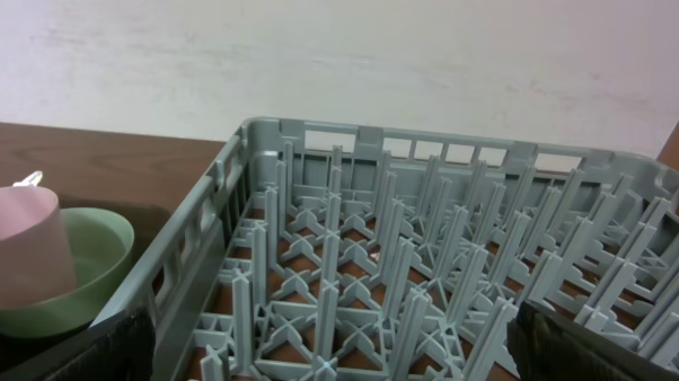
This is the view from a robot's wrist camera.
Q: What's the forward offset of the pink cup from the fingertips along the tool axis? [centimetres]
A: roughly 12.6 cm
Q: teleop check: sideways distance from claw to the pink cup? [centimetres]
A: left 20.4 cm
